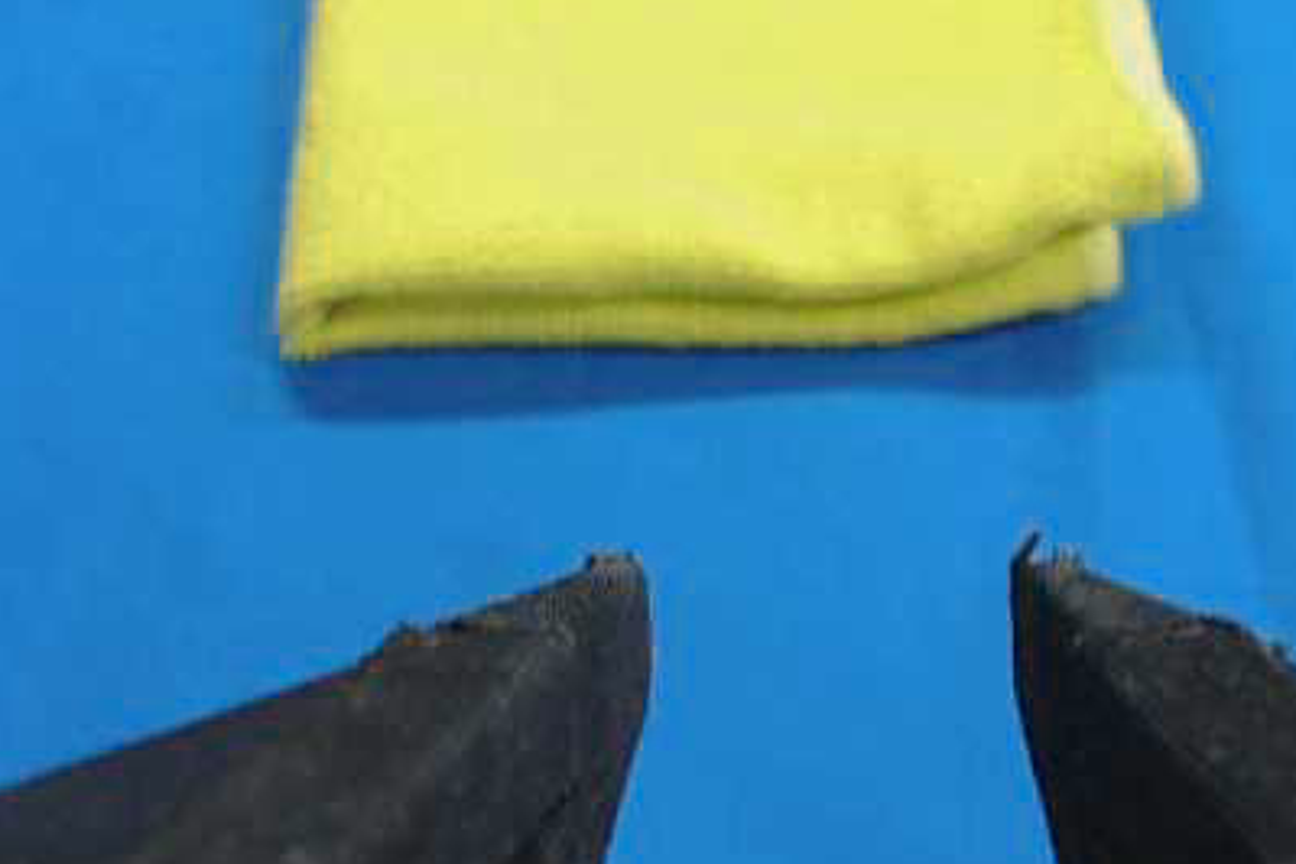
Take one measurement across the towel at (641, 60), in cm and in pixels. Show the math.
Real size ≈ 15.2 cm
Edge pixels: (310, 60), (1157, 60)
Apparent size = 1157 - 310 = 847 px
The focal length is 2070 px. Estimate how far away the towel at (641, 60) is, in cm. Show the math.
Distance = focal length × real size / apparent size = 2070 × 15.2 / 847 = 37.1 cm
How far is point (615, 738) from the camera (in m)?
0.154
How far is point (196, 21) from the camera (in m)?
0.403
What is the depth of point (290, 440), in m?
0.349
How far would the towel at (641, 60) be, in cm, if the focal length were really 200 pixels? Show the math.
Distance = focal length × real size / apparent size = 200 × 15.2 / 847 = 3.6 cm
